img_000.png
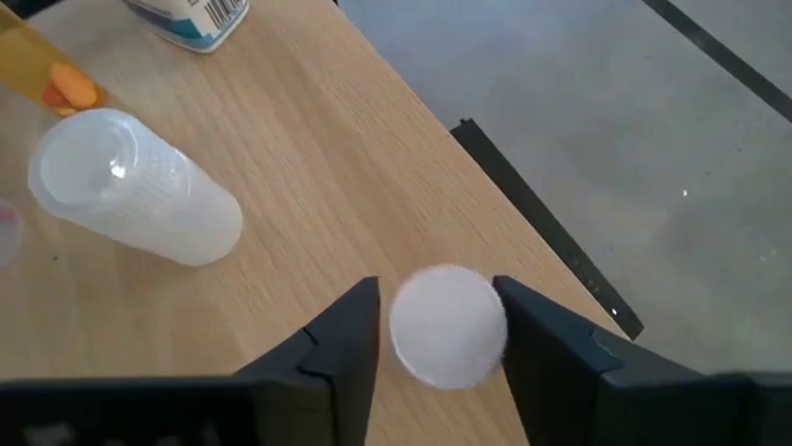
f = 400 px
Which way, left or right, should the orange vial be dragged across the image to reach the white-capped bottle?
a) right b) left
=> a) right
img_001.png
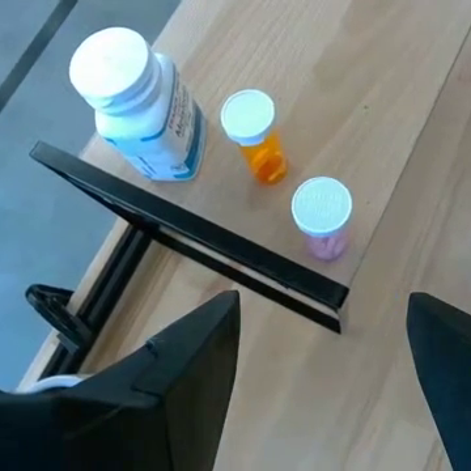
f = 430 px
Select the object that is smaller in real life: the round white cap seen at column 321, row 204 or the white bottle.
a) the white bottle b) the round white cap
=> b) the round white cap
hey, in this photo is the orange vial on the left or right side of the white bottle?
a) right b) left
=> a) right
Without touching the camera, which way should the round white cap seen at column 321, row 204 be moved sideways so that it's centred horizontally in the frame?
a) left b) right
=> a) left
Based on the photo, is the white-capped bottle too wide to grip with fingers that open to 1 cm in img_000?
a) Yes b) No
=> a) Yes
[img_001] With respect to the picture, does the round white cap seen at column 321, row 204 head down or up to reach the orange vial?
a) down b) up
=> b) up
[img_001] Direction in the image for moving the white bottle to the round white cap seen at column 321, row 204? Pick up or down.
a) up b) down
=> b) down
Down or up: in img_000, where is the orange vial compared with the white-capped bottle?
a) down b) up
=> b) up
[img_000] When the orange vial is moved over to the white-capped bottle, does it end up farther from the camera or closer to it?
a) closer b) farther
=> a) closer
